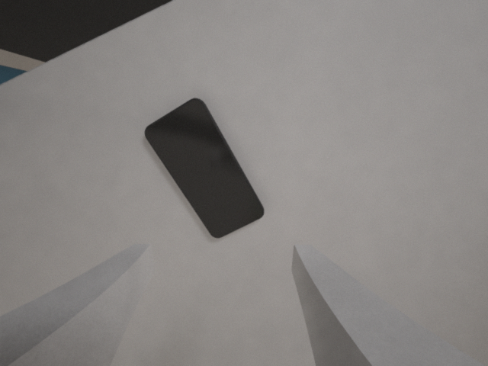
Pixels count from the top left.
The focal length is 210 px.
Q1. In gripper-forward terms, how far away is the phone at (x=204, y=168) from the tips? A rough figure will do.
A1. 12 cm

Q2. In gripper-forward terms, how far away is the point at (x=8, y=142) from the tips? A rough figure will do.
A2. 13 cm

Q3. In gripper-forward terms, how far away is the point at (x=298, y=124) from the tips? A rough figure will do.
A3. 13 cm

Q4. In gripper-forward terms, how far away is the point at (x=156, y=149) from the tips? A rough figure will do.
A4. 12 cm

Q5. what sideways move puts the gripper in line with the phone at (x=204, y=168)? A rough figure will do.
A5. left by 3 cm

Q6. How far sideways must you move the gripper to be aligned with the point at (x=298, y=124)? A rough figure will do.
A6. right by 7 cm

